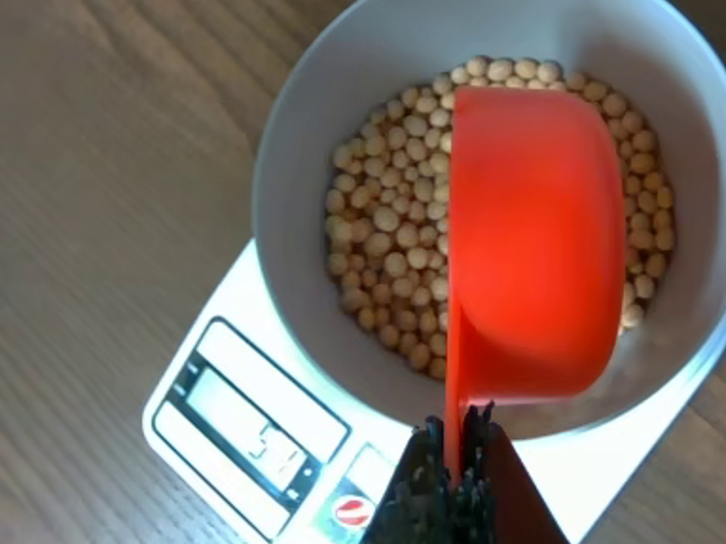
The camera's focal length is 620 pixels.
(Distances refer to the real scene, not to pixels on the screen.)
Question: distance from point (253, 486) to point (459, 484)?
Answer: Around 17.0 centimeters

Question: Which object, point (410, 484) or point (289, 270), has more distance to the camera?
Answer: Point (289, 270)

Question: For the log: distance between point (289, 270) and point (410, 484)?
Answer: Around 9.5 centimeters

